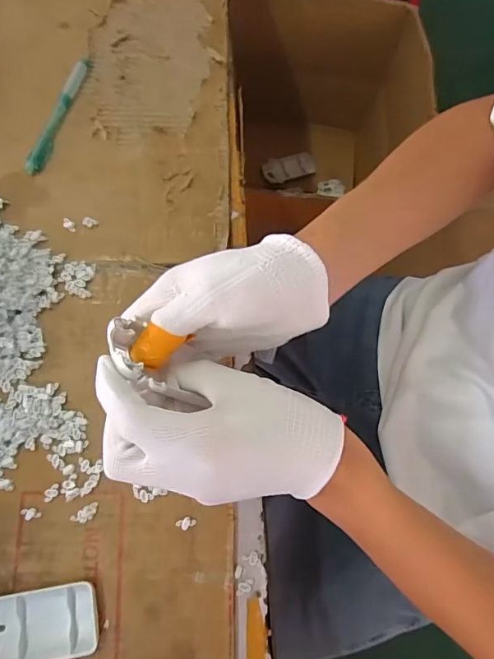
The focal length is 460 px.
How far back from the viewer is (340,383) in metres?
0.515

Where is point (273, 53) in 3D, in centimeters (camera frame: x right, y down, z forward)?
(3.9, -42.9, 74.3)

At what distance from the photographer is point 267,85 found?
796 millimetres

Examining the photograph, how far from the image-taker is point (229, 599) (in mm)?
318

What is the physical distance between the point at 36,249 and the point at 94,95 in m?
0.164

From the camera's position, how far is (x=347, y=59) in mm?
757

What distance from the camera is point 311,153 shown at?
2.841 ft

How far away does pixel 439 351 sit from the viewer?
457 millimetres

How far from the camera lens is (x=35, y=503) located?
0.327 metres

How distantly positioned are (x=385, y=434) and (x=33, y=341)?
1.095 feet

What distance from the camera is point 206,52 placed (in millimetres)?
456

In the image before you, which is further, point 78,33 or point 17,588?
point 78,33

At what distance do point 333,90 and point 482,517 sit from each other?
70.2 cm

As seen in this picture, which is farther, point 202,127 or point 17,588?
point 202,127

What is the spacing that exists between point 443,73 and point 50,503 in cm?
147.4

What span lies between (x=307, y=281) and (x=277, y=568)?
0.340 meters

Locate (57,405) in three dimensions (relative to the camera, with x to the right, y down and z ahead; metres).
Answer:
(-0.149, 0.060, 0.349)

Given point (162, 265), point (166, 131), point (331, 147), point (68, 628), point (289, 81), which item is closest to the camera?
point (68, 628)

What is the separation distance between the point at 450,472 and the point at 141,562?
0.913ft

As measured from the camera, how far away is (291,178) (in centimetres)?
85.6

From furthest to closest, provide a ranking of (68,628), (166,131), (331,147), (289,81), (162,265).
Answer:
(331,147), (289,81), (166,131), (162,265), (68,628)

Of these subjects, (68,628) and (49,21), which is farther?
(49,21)

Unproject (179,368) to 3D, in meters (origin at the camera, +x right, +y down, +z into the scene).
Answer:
(-0.042, 0.025, 0.279)
